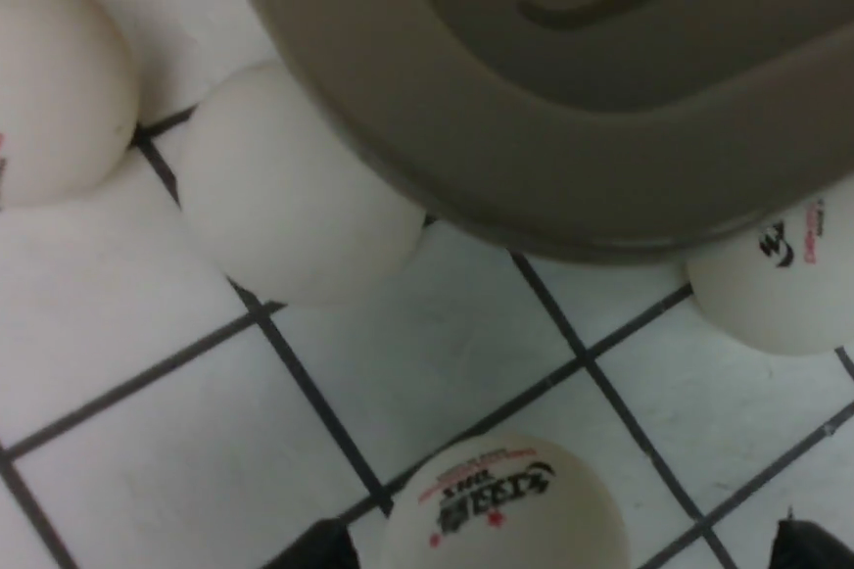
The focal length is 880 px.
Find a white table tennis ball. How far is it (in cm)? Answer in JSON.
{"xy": [506, 549], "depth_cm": 12.5}
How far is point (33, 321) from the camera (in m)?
0.154
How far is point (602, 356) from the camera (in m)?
0.175
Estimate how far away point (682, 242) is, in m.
0.087
